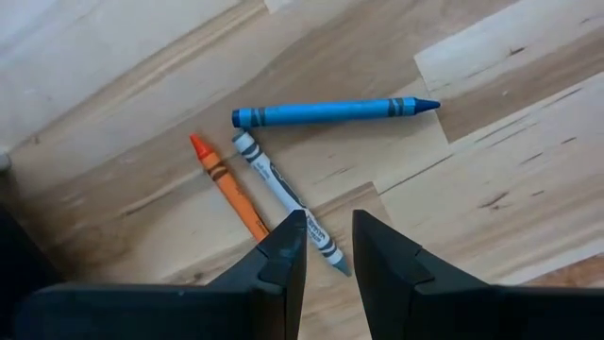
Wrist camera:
1. To make the blue crayon at [322, 112]'s bounding box enclose the orange crayon at [209, 157] as well, do you extend it on the left or right side?
[A] right
[B] left
[B]
2. Would sliding the orange crayon at [209, 157] a little leftward in the image bring it nearer to the blue crayon at [322, 112]?
[A] yes
[B] no
[B]
